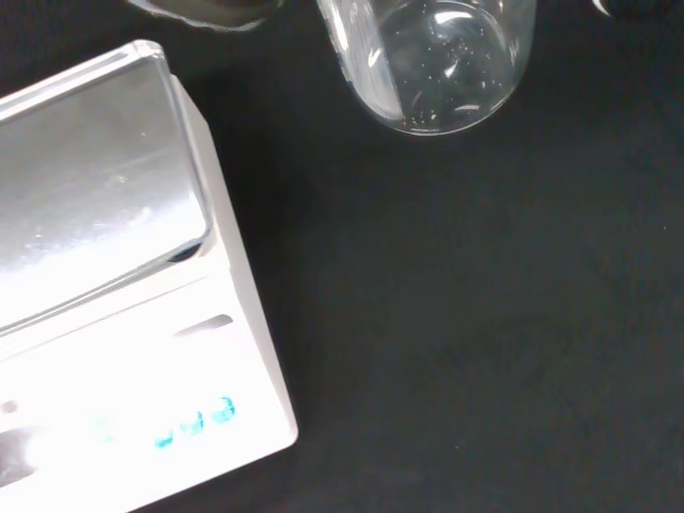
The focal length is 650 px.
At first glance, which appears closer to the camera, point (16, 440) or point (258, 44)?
point (16, 440)

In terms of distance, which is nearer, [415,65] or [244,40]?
[415,65]

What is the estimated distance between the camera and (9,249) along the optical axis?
1.155 feet

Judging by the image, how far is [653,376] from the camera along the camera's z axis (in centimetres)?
31.9

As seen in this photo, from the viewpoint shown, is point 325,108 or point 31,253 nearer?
point 31,253

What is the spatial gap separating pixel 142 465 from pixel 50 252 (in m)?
0.120

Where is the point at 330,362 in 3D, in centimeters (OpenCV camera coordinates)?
(-0.8, 5.7, 35.0)

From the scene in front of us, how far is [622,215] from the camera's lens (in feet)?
1.135

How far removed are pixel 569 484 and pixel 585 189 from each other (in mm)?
152

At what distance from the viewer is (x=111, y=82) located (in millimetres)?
393

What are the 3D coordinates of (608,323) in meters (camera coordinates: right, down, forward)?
(0.132, 0.033, 0.331)

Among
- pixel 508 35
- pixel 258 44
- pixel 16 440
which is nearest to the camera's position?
pixel 16 440

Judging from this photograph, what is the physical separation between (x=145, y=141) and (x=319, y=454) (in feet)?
0.639

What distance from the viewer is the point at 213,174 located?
0.372m

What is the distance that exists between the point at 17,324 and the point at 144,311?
6.0 cm

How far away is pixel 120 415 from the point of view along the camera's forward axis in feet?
1.052

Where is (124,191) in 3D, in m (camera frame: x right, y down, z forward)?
(-0.118, -0.035, 0.353)

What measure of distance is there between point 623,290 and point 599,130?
0.092m

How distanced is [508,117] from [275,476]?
0.236 m

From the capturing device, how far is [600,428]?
316mm

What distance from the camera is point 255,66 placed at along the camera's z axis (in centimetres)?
42.8

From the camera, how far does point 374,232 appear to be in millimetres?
372

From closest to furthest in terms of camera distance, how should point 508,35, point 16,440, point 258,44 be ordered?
1. point 16,440
2. point 508,35
3. point 258,44
